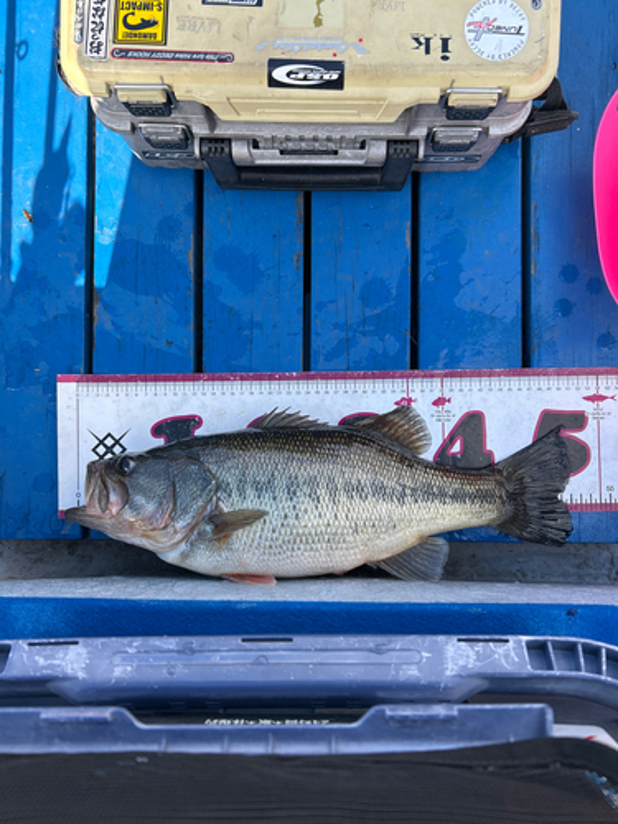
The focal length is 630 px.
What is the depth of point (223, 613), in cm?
58.6
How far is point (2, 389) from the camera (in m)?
0.700
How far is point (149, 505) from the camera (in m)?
0.590
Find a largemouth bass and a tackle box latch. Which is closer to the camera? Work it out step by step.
Largemouth bass: at (318, 496), depth ≈ 59.6 cm
Tackle box latch: at (470, 103), depth ≈ 53.1 cm
Compare the depths: 53.1 < 59.6
Closer: tackle box latch
